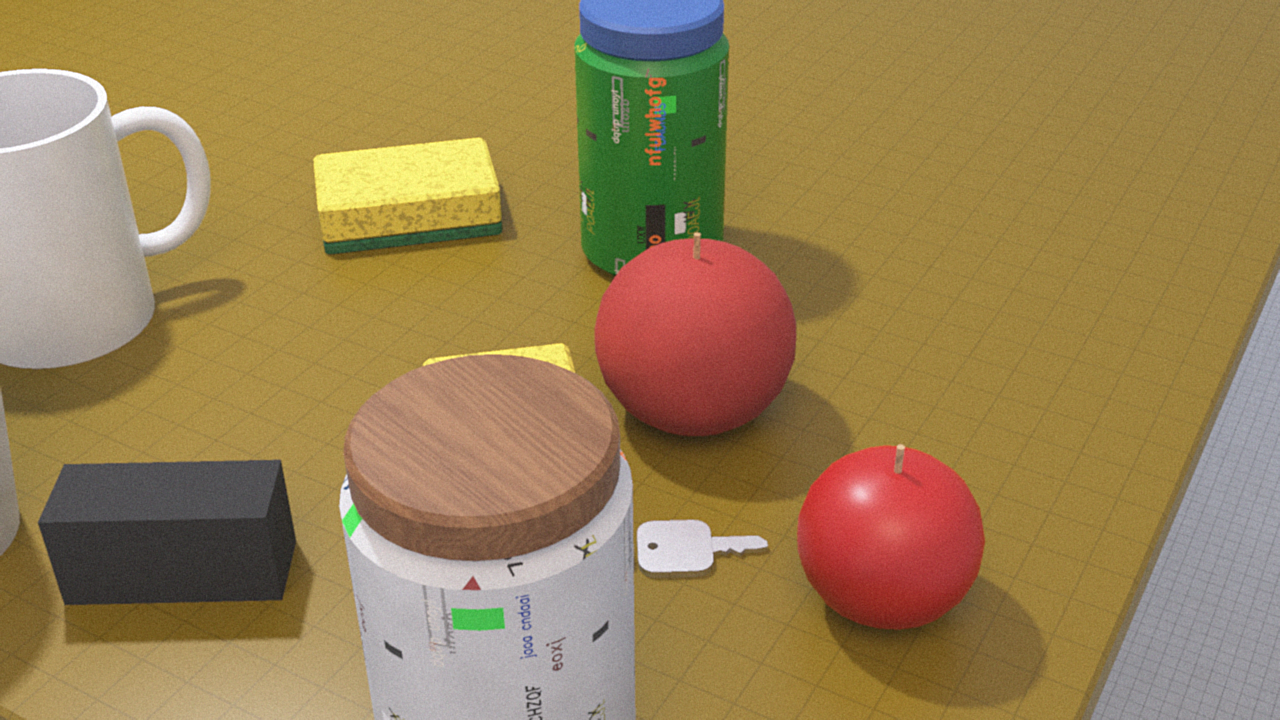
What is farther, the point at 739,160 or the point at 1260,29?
the point at 1260,29

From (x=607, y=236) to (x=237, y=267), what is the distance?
0.177 metres

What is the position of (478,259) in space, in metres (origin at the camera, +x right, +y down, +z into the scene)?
(-0.076, -0.047, 0.704)

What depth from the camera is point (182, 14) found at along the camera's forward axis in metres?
0.946

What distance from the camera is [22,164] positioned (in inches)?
22.90

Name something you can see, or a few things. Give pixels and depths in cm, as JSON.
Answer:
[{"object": "jar", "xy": [650, 125], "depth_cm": 63.2}, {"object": "sponge", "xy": [407, 195], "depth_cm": 70.1}]

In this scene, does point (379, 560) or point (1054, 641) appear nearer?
point (379, 560)

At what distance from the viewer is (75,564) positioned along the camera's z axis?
0.509 m

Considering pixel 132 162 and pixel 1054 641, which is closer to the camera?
pixel 1054 641

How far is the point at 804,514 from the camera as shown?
49.7 centimetres

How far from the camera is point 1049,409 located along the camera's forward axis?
0.607 meters

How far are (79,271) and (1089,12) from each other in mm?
634

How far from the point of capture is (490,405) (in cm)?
40.0

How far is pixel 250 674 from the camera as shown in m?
0.493

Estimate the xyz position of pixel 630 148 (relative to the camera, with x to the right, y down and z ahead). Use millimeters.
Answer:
(-4, -91, 640)

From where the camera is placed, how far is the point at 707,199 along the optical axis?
666 millimetres

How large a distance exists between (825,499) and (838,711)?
0.068 m

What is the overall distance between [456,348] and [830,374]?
0.528ft
